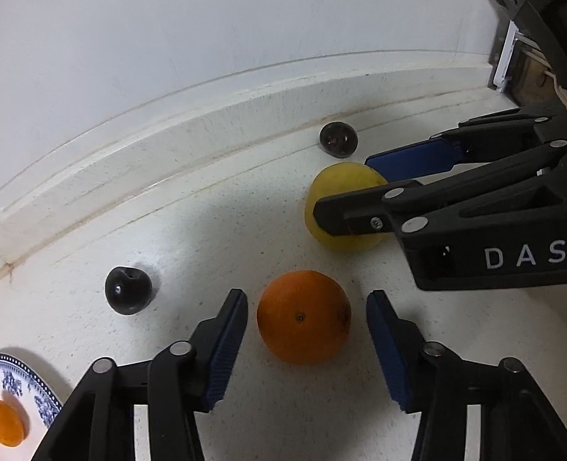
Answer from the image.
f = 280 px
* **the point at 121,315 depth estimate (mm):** 141
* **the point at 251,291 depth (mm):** 149
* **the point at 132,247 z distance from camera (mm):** 172
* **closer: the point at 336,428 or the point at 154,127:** point at 336,428
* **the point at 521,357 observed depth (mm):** 105
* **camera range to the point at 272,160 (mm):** 220
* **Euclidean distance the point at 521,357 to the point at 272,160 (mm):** 226
